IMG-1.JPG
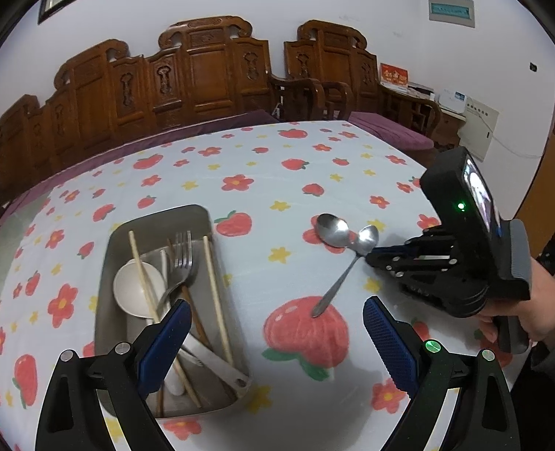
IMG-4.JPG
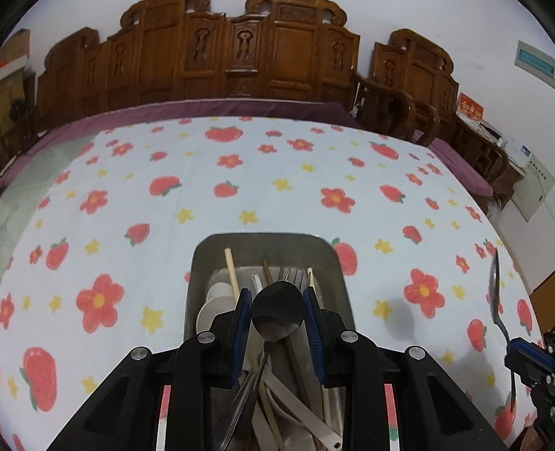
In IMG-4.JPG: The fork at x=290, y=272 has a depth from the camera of 23 centimeters.
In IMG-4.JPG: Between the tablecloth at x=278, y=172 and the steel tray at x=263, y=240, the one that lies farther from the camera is the tablecloth.
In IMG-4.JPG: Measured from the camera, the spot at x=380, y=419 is 4 centimeters away.
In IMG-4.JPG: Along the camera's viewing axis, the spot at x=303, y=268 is 23 centimeters out.
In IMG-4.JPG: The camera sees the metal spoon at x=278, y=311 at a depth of 12 centimeters.
